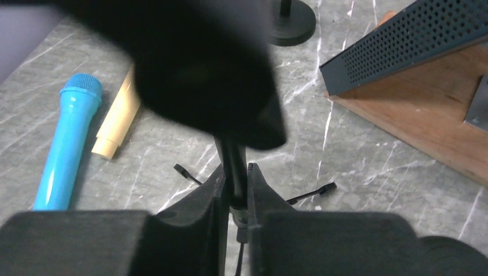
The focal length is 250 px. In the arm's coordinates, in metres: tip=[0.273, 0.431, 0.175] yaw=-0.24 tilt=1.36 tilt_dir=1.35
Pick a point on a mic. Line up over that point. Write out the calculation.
Mic: pixel (80, 94)
Where the gripper would land: (238, 168)
Gap right in the picture ≈ -0.231 m
Gap up in the picture ≈ 0.152 m
Picture right, in the arm's axes = (cos(yaw), sin(yaw)) = (cos(-0.24), sin(-0.24)) = (0.971, -0.238)
Picture up, in the arm's axes = (-sin(yaw), cos(yaw)) = (0.238, 0.971)
Move = gap right * picture right + gap up * picture up = -0.231 * (0.971, -0.238) + 0.152 * (0.238, 0.971) = (-0.188, 0.203) m
New position = tip + move = (0.273, 0.431) + (-0.188, 0.203) = (0.085, 0.634) m
Distance to move = sqrt((-0.188)^2 + 0.203^2) = 0.277 m
Lined up to begin with (within 0.02 m)? 0.277 >= 0.02, so no
